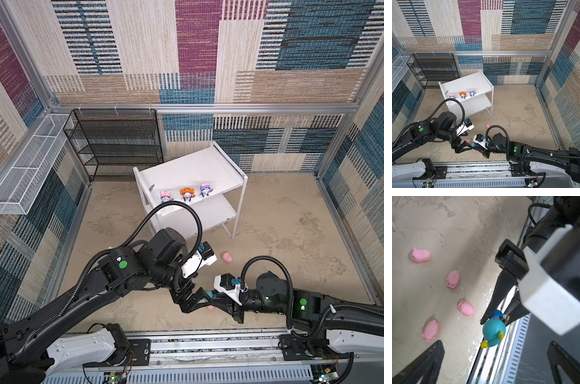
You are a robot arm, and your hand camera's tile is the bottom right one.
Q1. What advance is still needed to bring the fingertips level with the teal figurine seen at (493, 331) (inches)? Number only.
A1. 1.0

